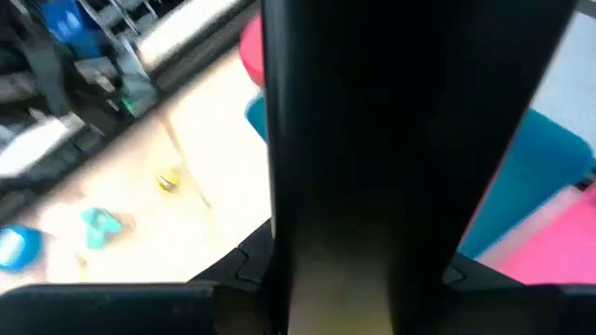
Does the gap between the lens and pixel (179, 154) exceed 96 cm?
no
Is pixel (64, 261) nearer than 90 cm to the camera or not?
yes
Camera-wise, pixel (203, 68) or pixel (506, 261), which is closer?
pixel (506, 261)
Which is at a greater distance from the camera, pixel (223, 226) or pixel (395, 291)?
pixel (223, 226)
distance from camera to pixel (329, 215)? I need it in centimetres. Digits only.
6
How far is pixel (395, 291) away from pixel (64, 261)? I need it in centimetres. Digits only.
49
